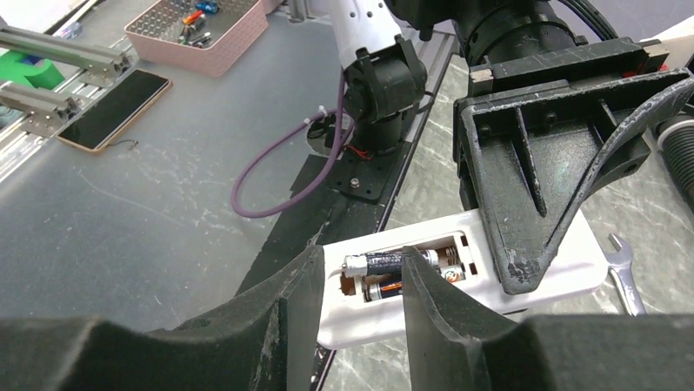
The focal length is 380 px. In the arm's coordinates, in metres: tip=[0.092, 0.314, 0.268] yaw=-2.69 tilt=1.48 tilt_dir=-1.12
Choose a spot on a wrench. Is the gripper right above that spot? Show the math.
Wrench: pixel (621, 259)
Where the gripper would land: (362, 276)
Gap right in the picture: about 0.287 m
Gap up in the picture: about 0.127 m
Picture right, in the arm's axes = (cos(yaw), sin(yaw)) = (cos(-2.69), sin(-2.69)) = (-0.900, -0.436)
Picture up, in the arm's axes = (-sin(yaw), cos(yaw)) = (0.436, -0.900)
Move = gap right * picture right + gap up * picture up = 0.287 * (-0.900, -0.436) + 0.127 * (0.436, -0.900) = (-0.203, -0.239) m
Goal = tip + move = (0.092, 0.314) + (-0.203, -0.239) = (-0.111, 0.075) m
Distance to move = sqrt((-0.203)^2 + (-0.239)^2) = 0.314 m
Lined up (within 0.02 m)? 0.314 >= 0.02, so no
